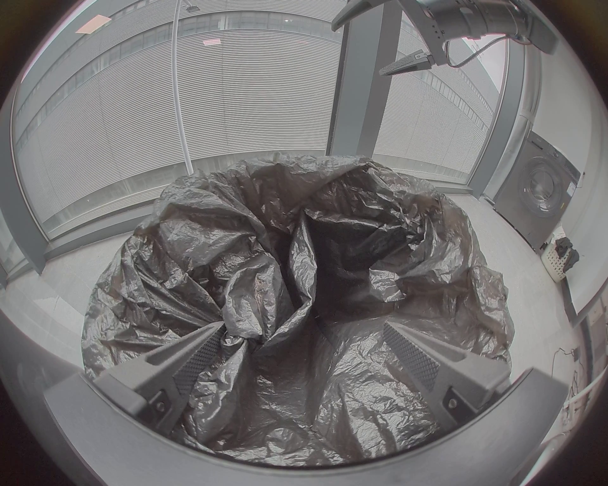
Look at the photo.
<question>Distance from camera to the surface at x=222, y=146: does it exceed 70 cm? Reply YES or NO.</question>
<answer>NO</answer>
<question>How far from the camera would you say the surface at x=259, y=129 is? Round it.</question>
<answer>The surface at x=259, y=129 sits about 44 cm away.</answer>
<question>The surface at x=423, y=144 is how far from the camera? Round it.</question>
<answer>That's 65 cm.</answer>
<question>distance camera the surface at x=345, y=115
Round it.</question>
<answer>Depth: 41 cm.</answer>
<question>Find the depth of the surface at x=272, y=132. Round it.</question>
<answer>Maybe 46 cm.</answer>
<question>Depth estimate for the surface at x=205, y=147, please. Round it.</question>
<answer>41 cm from the camera.</answer>
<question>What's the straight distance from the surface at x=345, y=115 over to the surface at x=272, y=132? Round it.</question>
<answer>It comes to 23 cm.</answer>
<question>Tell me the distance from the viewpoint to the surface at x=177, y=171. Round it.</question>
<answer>Approximately 42 cm.</answer>
